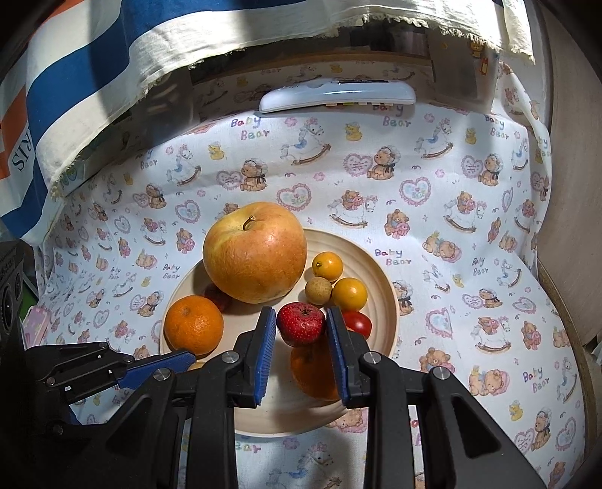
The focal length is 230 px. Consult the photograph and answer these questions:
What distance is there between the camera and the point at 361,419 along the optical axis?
12.1 cm

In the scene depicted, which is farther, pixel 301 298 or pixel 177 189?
pixel 177 189

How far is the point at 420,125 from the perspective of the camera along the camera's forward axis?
0.172m

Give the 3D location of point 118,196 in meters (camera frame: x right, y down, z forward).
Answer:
(-0.245, -0.077, 0.230)

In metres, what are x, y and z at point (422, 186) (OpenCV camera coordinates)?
(0.129, -0.072, 0.214)

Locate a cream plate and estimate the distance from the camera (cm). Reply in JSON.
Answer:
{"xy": [380, 271], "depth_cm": 18.1}

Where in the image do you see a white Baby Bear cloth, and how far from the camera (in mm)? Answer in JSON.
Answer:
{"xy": [470, 226], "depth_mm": 205}

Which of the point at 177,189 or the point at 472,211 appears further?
the point at 177,189

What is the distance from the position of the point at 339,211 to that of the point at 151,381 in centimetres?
22.8

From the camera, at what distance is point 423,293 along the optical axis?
0.186 meters

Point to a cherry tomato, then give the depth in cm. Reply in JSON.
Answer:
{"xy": [358, 324], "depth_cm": 15.1}

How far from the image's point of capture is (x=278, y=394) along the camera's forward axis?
5.52 inches

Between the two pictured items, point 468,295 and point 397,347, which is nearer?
point 397,347

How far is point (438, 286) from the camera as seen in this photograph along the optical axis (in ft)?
0.639

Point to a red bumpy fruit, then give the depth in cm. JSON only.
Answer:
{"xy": [301, 324], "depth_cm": 11.2}

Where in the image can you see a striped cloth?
[94, 75]

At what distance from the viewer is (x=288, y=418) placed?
0.120m

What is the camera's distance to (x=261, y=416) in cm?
12.3

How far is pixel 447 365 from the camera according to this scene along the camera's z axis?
13.3 cm

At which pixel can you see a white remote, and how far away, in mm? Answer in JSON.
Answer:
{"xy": [339, 96], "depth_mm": 157}

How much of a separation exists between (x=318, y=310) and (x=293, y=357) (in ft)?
0.115

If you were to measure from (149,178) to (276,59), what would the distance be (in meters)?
0.237

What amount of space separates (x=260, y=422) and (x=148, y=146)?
0.294 meters
